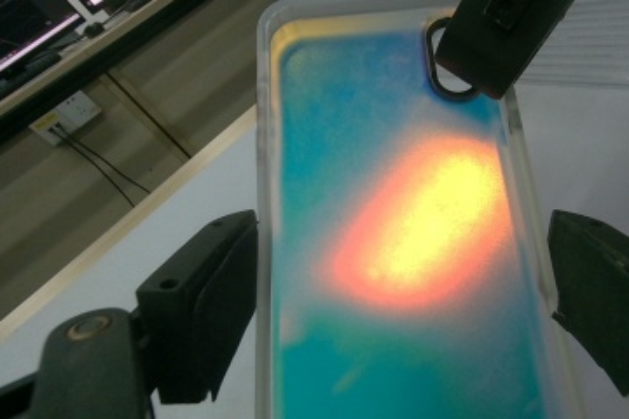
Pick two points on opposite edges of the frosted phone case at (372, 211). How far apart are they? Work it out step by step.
Real span ≈ 6.2 cm
Edge pixels: (261, 211), (523, 211)
Span in pixels = 523 − 261 = 262 px
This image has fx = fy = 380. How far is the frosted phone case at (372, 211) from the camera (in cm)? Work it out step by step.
Depth = focal length × real span ÷ span in pixels = 380 × 6.2 ÷ 262 = 9.0 cm
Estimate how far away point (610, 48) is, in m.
0.218
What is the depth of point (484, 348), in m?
0.082
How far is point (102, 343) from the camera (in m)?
0.058
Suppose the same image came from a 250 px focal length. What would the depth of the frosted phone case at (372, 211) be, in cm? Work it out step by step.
Depth = focal length × real span ÷ span in pixels = 250 × 6.2 ÷ 262 = 5.9 cm
